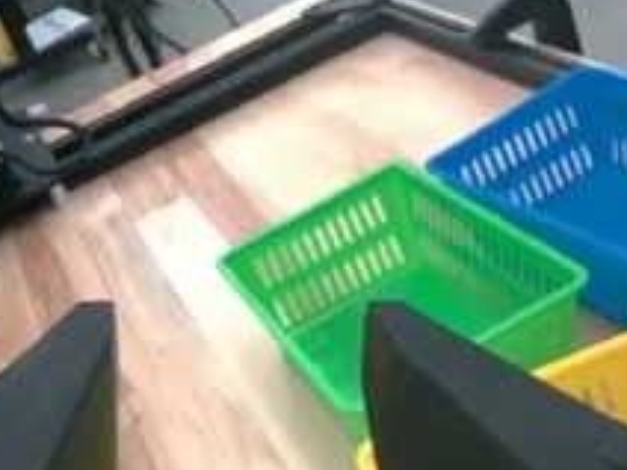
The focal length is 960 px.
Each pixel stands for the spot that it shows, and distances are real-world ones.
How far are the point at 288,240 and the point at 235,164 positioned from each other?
0.22 metres

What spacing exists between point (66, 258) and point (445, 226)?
0.30 m

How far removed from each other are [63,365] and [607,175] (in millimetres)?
494

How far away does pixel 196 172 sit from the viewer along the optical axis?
28.31 inches

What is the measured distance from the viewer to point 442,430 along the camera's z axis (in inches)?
3.45

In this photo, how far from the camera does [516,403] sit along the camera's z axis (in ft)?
0.27

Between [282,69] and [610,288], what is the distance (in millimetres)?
442

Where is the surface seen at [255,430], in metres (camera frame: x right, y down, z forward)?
(-0.029, 0.092, 0.466)

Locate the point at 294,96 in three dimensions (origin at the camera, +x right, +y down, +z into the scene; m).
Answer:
(-0.018, -0.113, 0.779)

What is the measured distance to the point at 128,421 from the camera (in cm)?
49.9

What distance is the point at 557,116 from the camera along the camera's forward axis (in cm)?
54.0

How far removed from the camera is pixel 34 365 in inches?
3.37

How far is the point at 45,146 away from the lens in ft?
2.56

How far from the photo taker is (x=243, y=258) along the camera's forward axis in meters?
0.49

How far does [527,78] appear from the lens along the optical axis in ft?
2.18

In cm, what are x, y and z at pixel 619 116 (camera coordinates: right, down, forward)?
(15.8, -6.4, 53.7)
